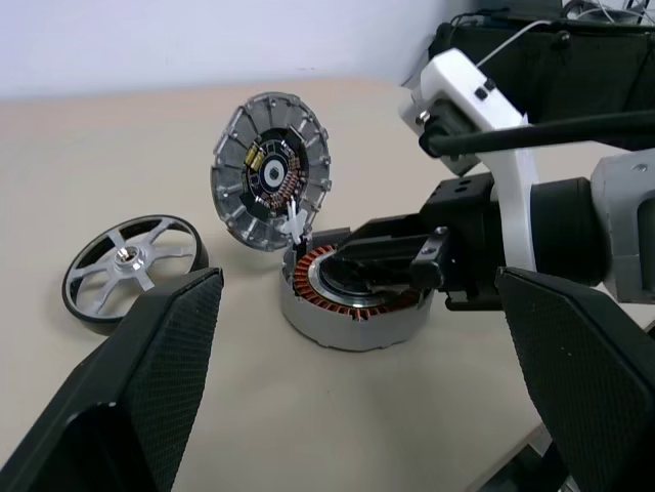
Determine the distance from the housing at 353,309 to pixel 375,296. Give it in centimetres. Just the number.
1.6
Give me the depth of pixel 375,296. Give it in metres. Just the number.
0.227
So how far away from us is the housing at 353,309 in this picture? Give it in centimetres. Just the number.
22.0
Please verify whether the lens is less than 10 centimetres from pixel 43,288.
No
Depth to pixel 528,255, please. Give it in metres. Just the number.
0.158
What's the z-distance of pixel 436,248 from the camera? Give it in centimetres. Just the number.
16.7
